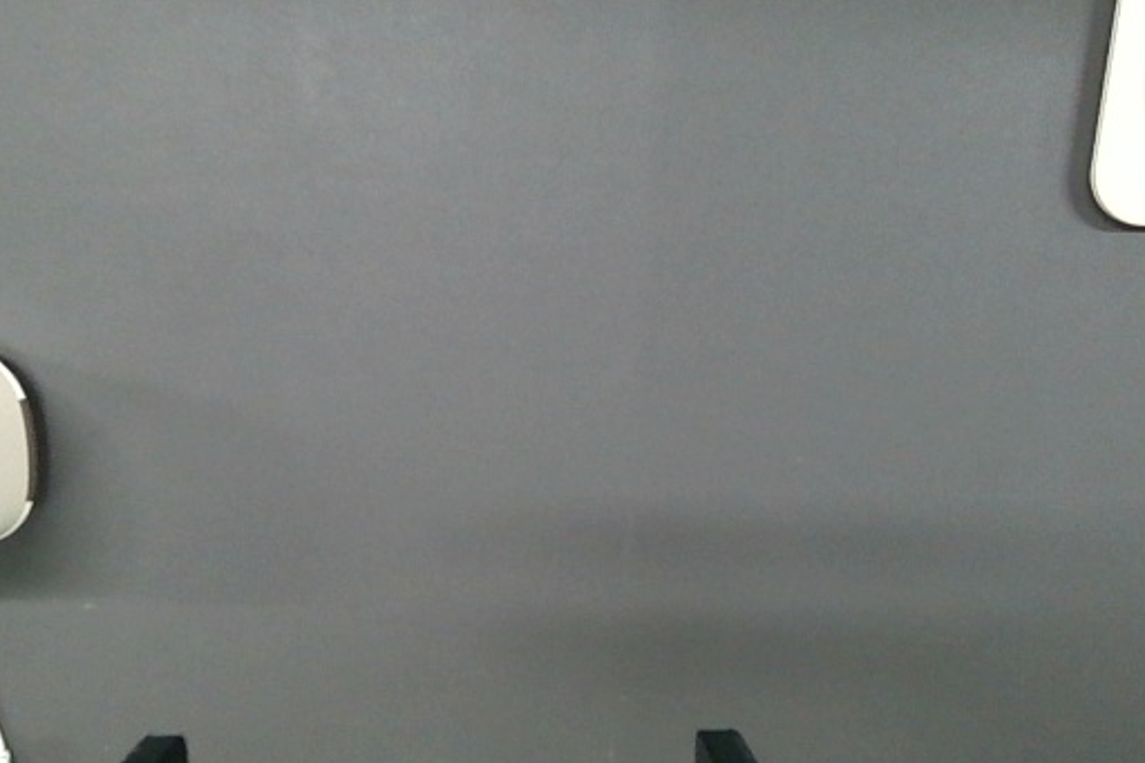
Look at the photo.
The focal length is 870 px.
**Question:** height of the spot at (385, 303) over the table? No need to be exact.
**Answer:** 0 inches.

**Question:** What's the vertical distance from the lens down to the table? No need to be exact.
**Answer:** 22 inches.

